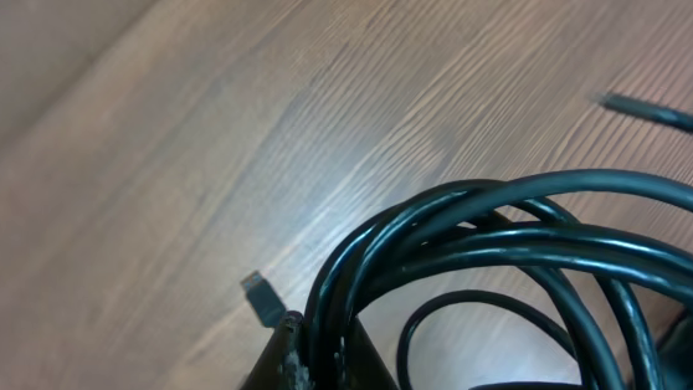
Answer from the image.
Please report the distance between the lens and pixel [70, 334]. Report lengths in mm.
463

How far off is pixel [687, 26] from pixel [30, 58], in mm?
809

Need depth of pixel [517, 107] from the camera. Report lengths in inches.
19.6

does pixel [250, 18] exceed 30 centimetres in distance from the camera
yes

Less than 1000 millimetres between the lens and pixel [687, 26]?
yes

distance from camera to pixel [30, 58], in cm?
47.2

